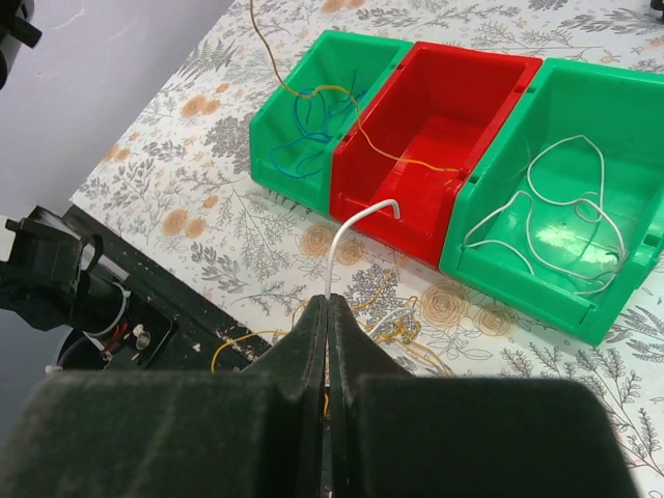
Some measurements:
Does point [186, 132] lie farther from the camera than point [350, 358]?
Answer:
Yep.
Estimate the camera's range to point [589, 362]. [centimeters] No need to be exact.
Answer:
Approximately 28 centimetres.
Please compute the straight-line distance between point [553, 184] and point [465, 334]. [centimeters] No need to be exact.
Answer:
Approximately 15 centimetres.
From the camera, how far is point [553, 184]? [centimeters] No need to be exact.
Answer:
Approximately 35 centimetres.
Roughly how far is point [118, 291] from point [186, 132] in the actual scene? [centimeters] No need to be exact.
Answer:
Approximately 26 centimetres.
Estimate the distance between the camera and point [460, 250]. [centimeters] No need to be exact.
Answer:
Approximately 31 centimetres.
